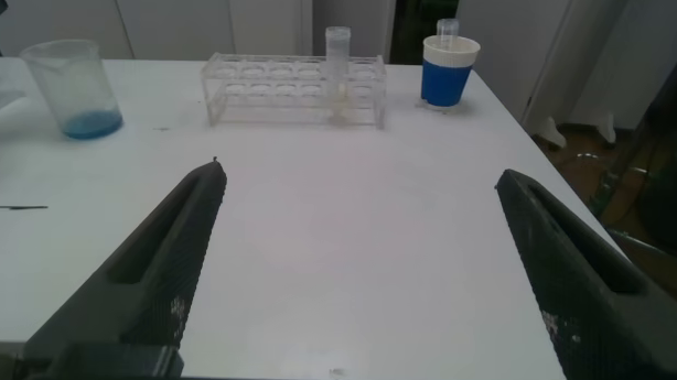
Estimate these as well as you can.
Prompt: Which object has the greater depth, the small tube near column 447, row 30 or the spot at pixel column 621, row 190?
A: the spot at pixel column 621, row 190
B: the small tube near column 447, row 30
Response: A

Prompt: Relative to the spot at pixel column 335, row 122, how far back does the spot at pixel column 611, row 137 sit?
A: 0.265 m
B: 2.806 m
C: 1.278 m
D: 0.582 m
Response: C

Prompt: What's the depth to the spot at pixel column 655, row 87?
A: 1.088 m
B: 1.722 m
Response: B

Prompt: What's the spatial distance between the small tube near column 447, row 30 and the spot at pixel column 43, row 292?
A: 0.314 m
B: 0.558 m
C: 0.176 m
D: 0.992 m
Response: B

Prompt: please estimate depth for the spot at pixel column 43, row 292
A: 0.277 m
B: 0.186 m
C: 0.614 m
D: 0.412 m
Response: A

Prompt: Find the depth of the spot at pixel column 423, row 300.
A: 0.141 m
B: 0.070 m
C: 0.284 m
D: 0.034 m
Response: C

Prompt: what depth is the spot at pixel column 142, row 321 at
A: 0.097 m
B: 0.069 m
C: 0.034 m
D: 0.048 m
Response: B

